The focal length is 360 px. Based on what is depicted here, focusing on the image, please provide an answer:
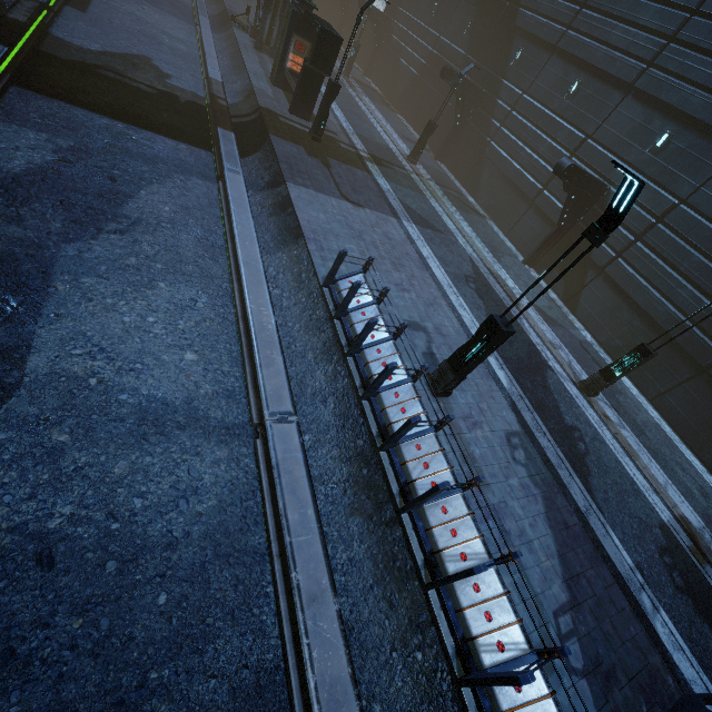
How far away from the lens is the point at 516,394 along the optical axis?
35.6ft

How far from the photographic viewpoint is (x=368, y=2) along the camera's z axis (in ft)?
45.1

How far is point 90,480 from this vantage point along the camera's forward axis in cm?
558

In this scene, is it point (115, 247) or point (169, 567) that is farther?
point (115, 247)

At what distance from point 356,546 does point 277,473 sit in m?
2.00

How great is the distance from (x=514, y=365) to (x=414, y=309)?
397cm

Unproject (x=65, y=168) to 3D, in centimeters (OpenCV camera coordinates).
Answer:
(-792, -511, 970)

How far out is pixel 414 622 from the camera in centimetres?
571

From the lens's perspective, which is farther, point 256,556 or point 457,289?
point 457,289

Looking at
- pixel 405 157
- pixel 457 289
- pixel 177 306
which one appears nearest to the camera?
pixel 177 306

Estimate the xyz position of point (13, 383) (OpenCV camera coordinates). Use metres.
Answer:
(-5.70, 0.45, 5.93)

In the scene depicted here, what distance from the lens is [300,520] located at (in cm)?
593

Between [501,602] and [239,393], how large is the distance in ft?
19.9

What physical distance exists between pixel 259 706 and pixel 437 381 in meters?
6.68

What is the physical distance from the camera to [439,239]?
16312 millimetres

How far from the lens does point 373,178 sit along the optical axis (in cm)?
1745

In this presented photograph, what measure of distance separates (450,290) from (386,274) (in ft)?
9.51

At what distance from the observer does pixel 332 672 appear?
484 cm

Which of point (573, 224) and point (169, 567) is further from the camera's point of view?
point (573, 224)

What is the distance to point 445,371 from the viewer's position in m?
8.66

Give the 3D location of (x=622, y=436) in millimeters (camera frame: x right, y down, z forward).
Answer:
(9151, 2770, 12227)

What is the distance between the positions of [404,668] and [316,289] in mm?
8188

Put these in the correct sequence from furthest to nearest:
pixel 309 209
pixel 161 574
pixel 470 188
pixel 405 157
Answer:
pixel 470 188 > pixel 405 157 > pixel 309 209 > pixel 161 574
